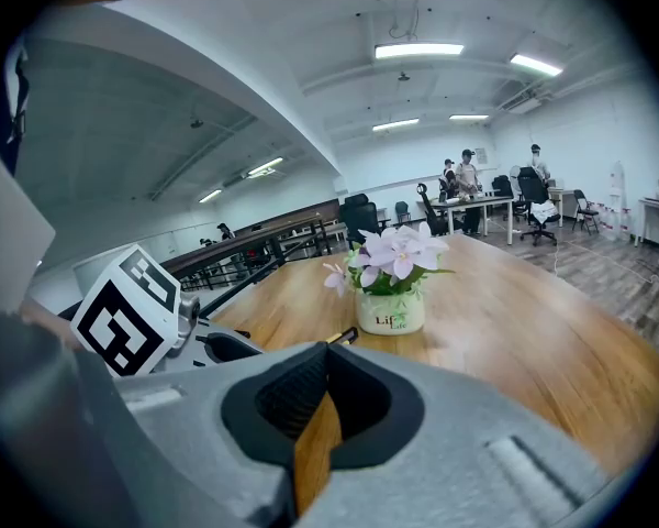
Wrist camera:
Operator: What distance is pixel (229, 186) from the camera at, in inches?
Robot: 183.3 inches, roughly.
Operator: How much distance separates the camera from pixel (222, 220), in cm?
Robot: Roughly 558.8 centimetres from the viewpoint.
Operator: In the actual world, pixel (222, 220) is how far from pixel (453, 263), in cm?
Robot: About 703.7 centimetres.
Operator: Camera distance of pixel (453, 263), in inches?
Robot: Around 17.9 inches.
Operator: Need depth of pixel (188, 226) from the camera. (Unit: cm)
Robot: Around 469.6 centimetres.
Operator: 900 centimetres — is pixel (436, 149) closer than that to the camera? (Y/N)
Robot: Y.
